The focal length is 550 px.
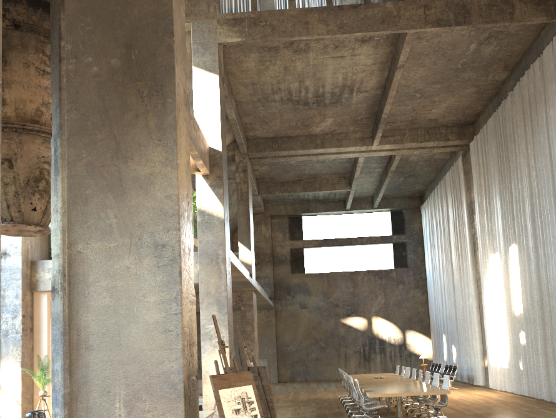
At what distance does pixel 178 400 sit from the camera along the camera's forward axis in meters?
4.83

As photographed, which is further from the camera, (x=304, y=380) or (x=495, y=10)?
(x=304, y=380)

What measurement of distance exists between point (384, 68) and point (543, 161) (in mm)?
5011

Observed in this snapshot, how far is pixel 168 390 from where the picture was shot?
4.86 m

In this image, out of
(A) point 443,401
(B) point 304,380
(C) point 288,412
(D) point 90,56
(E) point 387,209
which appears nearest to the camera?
(D) point 90,56

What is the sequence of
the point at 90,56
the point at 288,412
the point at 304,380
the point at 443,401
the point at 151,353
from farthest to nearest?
1. the point at 304,380
2. the point at 288,412
3. the point at 443,401
4. the point at 90,56
5. the point at 151,353

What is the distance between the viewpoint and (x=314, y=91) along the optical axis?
1720cm

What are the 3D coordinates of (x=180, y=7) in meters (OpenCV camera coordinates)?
(-1.01, -2.07, 6.14)

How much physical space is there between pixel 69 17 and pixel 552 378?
1312 cm

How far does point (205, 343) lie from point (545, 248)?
8753 mm

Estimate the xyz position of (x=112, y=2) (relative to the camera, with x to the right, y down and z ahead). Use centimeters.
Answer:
(-163, -201, 584)

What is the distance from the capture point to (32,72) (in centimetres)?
769

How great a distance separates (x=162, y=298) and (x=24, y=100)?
4164mm

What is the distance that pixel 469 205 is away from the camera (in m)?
20.7

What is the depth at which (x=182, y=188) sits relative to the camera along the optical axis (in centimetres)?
549

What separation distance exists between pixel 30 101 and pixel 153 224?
3636 millimetres

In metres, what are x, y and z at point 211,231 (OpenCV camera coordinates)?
(-1.48, 0.51, 12.27)

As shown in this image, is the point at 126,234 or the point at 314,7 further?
the point at 314,7

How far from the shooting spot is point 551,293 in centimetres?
1335

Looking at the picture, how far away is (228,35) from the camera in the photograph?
1339 centimetres

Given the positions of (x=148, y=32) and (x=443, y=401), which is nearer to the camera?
(x=148, y=32)

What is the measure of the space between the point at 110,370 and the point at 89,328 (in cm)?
45

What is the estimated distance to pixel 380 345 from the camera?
90.4 feet
